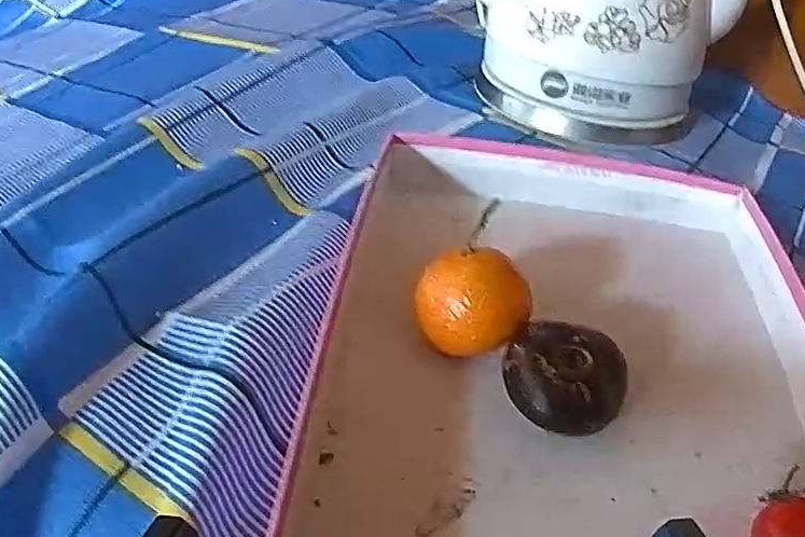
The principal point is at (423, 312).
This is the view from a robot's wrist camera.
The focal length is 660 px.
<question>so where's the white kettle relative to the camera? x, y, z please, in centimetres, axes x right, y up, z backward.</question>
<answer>[9.7, 19.1, -34.1]</answer>
